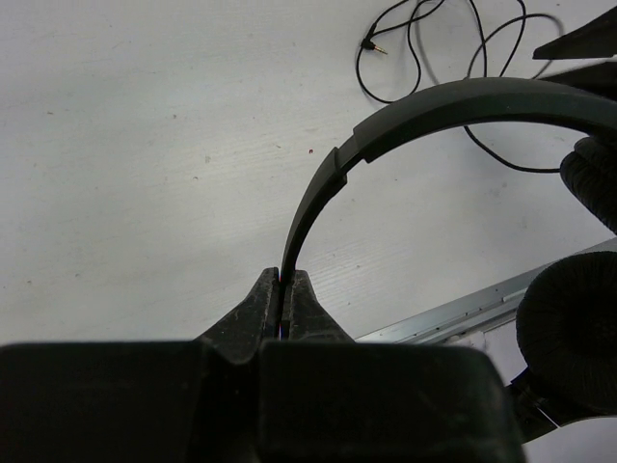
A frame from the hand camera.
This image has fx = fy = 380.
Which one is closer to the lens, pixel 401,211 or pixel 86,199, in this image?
pixel 86,199

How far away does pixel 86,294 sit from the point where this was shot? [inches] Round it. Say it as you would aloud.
twelve inches

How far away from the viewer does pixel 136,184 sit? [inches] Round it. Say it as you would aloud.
thirteen inches

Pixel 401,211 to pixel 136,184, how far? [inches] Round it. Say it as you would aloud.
ten inches

